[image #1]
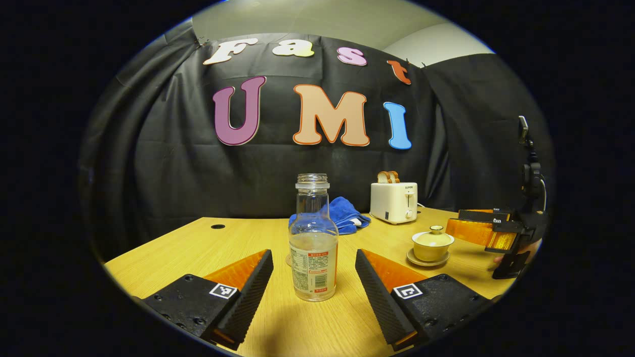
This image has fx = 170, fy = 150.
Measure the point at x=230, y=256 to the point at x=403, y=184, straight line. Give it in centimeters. 54.7
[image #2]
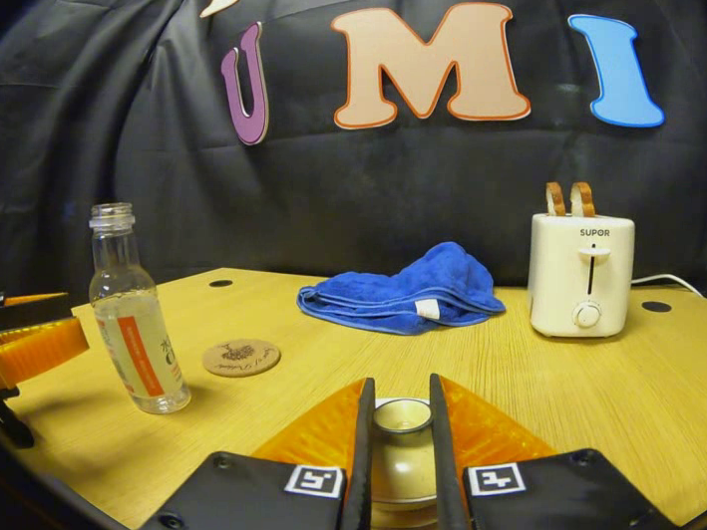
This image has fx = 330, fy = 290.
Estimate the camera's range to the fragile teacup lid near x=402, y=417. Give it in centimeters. 11.8
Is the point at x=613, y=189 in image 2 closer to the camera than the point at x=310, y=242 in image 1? no
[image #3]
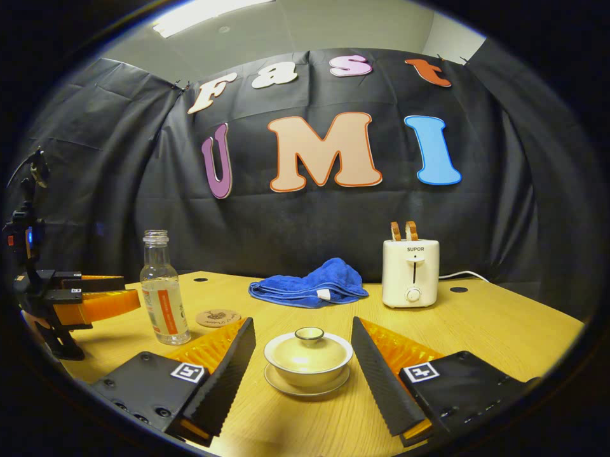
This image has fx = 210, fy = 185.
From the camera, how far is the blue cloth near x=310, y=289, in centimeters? 52.7
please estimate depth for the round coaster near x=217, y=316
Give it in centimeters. 36.5
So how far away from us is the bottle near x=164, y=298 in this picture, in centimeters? 22.8
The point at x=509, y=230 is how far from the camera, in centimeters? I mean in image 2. 56.3
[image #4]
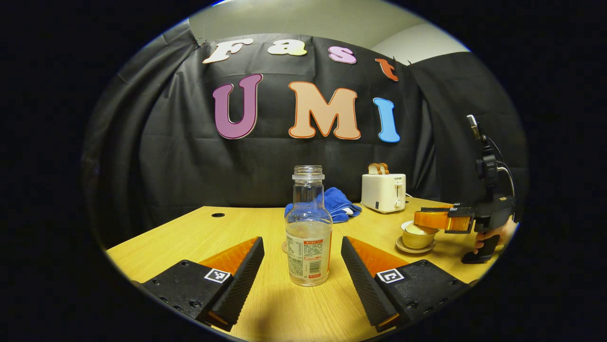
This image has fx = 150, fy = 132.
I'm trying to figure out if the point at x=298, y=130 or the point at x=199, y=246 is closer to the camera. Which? point at x=199, y=246
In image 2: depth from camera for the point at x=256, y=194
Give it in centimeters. 70.8
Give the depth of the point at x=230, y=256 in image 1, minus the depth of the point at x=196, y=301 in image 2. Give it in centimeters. -30.7
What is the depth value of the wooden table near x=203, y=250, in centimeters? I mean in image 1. 27.3
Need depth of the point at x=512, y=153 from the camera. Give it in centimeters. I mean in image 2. 51.0
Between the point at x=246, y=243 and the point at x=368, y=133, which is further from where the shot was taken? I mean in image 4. point at x=368, y=133
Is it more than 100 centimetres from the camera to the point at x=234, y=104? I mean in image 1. no
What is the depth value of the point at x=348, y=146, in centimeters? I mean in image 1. 65.2
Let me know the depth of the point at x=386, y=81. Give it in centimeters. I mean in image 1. 70.5
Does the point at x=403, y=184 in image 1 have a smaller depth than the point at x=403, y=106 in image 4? yes
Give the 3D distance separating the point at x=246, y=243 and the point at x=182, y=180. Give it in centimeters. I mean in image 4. 65.2
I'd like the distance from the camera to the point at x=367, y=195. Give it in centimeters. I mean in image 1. 68.5
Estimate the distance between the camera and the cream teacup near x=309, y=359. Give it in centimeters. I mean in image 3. 15.5
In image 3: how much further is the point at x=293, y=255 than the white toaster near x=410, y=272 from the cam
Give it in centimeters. 30.8
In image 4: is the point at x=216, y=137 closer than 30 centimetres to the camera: no
